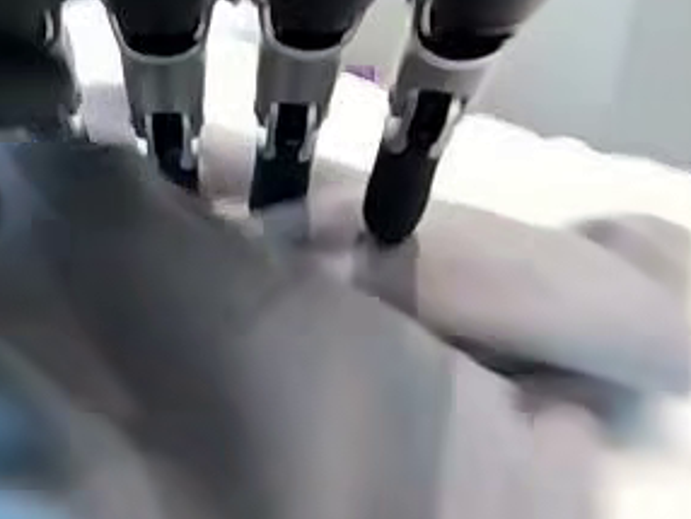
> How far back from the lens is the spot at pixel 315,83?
14.0 cm.
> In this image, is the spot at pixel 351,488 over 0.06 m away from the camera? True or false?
True.
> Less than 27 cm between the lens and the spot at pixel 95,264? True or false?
True.
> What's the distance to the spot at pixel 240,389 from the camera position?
10.4 cm.
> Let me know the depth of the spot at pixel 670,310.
16.3 cm.
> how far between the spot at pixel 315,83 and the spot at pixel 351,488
7.2 cm.
